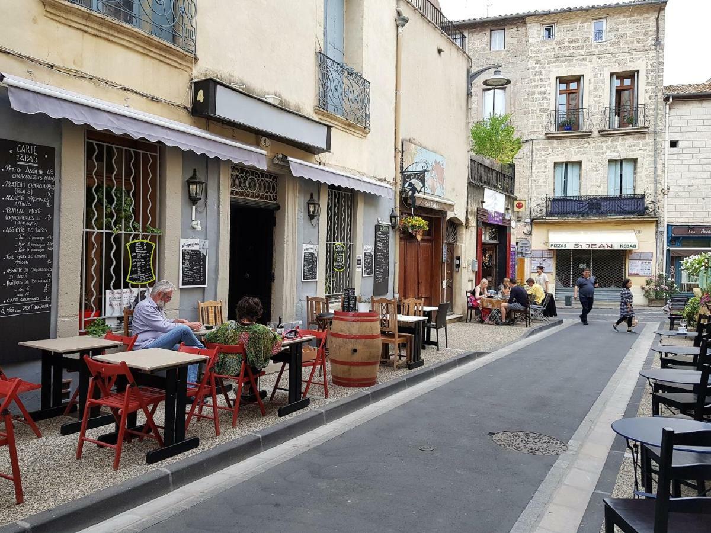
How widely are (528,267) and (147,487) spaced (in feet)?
87.4

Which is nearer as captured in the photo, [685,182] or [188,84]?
[188,84]

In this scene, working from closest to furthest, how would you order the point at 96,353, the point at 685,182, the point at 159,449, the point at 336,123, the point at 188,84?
the point at 159,449 → the point at 96,353 → the point at 188,84 → the point at 336,123 → the point at 685,182

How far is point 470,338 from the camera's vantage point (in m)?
12.7

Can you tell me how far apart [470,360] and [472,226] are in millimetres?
7770

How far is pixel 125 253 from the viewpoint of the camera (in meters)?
6.73

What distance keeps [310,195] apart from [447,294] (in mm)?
7532

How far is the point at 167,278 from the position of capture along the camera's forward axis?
7133mm

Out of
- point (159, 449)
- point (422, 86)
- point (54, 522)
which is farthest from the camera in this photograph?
point (422, 86)

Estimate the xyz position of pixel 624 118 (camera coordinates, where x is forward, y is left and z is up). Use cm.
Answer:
(2750, -1290, 713)

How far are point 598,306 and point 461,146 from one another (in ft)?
44.3

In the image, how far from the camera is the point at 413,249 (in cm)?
1455

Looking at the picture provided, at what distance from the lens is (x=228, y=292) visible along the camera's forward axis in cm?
905

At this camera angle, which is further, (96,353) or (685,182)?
(685,182)

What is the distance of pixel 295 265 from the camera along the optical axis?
9492 mm

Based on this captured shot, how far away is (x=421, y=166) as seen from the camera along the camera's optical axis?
44.4 ft

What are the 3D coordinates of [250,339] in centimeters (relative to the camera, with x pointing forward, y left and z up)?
(571, 104, -72)

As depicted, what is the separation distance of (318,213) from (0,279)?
547 centimetres

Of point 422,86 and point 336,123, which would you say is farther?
point 422,86

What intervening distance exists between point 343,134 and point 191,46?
395 cm

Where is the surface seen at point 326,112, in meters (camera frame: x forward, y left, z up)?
(9.94, 0.51, 2.68)

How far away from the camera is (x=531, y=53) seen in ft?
93.2

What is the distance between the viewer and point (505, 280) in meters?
16.9
